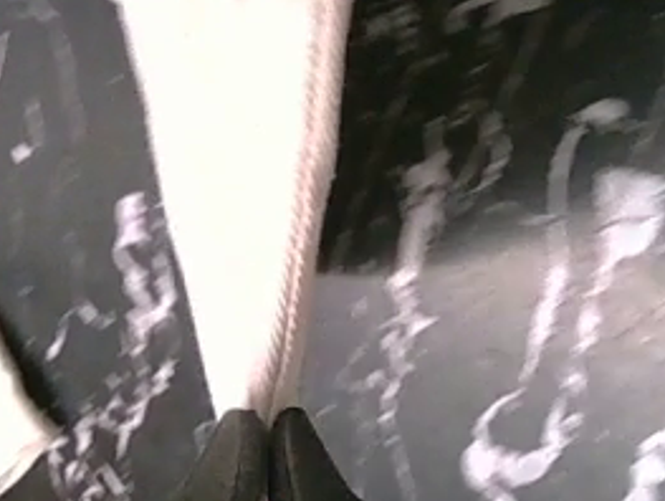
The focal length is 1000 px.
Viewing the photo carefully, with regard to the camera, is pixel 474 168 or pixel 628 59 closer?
pixel 628 59

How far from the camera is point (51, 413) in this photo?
37.7 cm

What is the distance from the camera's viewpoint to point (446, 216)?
0.22 metres

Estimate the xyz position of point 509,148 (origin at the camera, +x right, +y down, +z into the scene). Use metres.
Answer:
(0.036, -0.021, 0.208)

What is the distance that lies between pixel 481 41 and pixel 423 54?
0.01m

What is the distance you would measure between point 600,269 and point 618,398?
29 millimetres

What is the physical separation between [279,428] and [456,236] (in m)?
0.10

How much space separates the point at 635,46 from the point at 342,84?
71 millimetres

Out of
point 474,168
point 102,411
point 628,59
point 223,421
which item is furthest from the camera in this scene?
point 102,411

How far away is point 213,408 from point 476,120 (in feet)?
0.46

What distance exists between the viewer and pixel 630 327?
0.668 feet

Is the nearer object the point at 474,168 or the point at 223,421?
the point at 223,421

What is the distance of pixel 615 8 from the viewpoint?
0.18m

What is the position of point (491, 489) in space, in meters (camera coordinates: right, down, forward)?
(0.039, 0.059, 0.243)

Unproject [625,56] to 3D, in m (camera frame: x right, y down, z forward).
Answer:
(0.054, -0.035, 0.186)

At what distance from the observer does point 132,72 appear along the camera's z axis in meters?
0.28

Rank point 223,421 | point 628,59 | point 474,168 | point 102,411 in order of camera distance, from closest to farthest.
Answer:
point 223,421 → point 628,59 → point 474,168 → point 102,411

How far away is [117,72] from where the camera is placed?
28.2 centimetres

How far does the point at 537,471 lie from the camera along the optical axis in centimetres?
23.2

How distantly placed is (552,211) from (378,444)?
0.293 ft

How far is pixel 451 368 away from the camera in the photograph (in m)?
0.24

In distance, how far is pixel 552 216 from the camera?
207mm
